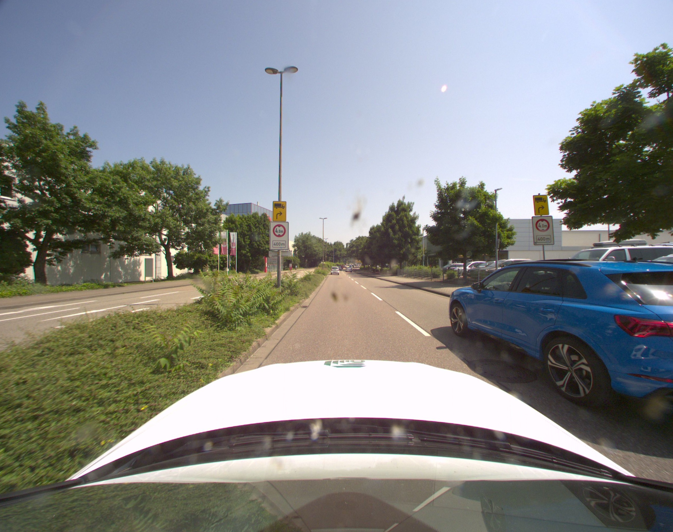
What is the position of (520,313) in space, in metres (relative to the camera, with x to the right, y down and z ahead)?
(2.56, 0.69, 3.59)

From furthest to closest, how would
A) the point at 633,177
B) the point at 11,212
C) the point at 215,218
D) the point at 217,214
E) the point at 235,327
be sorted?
1. the point at 215,218
2. the point at 217,214
3. the point at 11,212
4. the point at 633,177
5. the point at 235,327

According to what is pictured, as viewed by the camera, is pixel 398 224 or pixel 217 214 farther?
pixel 398 224

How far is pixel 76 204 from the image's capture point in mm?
15993

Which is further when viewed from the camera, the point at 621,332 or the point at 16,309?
the point at 16,309

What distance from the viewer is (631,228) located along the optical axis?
776 cm

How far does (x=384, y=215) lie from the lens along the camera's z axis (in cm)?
4684

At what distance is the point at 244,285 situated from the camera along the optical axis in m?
7.23

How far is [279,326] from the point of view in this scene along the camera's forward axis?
6416 millimetres

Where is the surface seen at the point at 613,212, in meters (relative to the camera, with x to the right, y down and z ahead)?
(8.50, -1.60, 7.86)

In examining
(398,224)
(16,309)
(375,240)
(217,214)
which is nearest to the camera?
(16,309)

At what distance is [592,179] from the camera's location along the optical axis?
25.2 feet

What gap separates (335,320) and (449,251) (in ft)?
47.6

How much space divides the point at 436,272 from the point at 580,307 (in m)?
23.1

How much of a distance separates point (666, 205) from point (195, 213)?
110 ft

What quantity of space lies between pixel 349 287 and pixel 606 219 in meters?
13.4

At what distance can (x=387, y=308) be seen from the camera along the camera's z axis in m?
8.95

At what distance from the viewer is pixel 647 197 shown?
21.4 ft

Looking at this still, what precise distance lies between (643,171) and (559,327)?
8.28m

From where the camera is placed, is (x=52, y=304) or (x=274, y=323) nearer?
(x=274, y=323)

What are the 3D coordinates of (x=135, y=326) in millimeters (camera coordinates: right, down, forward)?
(-2421, 721, 2959)

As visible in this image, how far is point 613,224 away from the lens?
901cm

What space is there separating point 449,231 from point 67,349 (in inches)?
782
